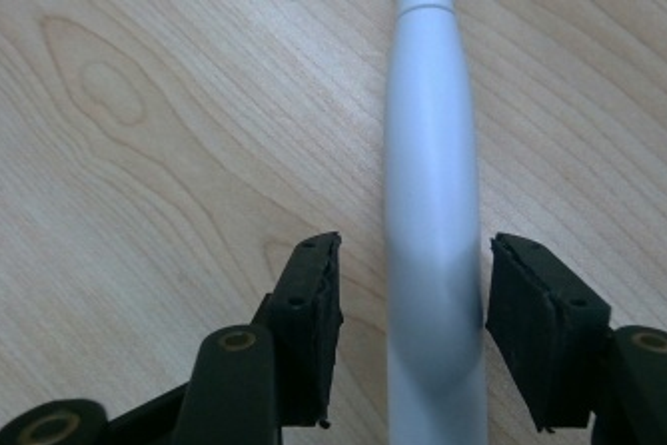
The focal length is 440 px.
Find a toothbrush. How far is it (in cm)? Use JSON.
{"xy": [436, 374], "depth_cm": 8.9}
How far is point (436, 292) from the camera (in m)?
0.090
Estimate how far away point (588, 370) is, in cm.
7.0
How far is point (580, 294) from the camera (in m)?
0.072
